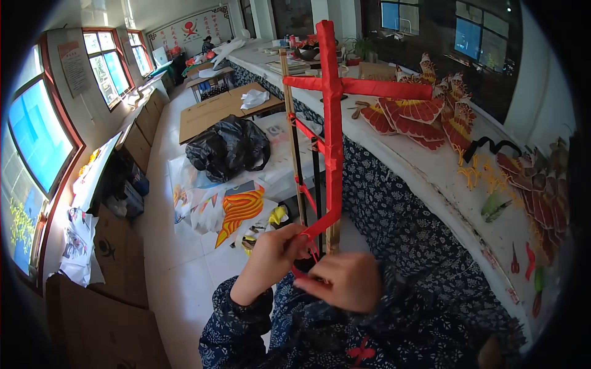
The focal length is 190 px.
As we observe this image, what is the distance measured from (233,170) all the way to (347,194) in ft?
2.209

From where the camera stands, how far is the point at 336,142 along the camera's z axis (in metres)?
0.243

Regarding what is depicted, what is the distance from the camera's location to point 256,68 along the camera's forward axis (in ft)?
5.435

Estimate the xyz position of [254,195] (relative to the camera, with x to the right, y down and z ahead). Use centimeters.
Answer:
(-17.9, 7.0, 88.2)

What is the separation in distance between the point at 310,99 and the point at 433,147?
68.3cm

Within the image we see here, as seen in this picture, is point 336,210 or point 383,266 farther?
point 336,210

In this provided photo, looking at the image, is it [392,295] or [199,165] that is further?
[199,165]

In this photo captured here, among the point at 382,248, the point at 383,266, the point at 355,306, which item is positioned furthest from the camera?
the point at 382,248

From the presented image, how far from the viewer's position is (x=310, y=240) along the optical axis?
313 mm

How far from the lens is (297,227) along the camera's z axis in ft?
0.956

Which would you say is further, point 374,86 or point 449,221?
point 449,221

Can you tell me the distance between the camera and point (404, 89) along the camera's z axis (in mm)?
173

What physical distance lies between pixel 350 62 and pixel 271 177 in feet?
4.270

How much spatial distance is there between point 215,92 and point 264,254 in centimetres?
261.8

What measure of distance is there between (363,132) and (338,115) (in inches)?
23.53

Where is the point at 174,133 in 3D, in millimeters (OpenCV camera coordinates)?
(-2641, -1060, 3595)

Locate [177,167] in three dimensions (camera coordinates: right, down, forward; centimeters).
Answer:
(-70.9, -8.0, 102.6)

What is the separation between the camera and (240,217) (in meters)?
0.917

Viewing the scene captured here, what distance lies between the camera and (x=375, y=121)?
2.340ft

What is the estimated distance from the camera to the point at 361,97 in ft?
2.993

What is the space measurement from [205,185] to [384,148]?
32.62 inches

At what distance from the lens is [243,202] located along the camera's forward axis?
34.44 inches

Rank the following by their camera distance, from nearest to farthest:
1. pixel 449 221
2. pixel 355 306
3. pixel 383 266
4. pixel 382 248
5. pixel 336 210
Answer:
pixel 355 306 < pixel 383 266 < pixel 336 210 < pixel 449 221 < pixel 382 248
